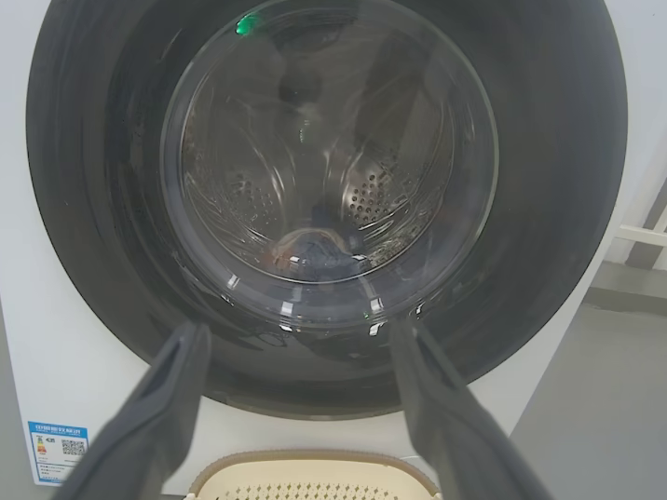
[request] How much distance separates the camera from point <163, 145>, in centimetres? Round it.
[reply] About 37cm
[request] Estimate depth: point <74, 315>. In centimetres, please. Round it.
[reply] About 42cm
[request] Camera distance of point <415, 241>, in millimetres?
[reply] About 444mm
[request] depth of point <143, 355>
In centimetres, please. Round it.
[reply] About 41cm
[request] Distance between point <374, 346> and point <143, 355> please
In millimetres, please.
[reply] About 212mm
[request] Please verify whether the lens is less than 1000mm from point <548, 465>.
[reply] Yep
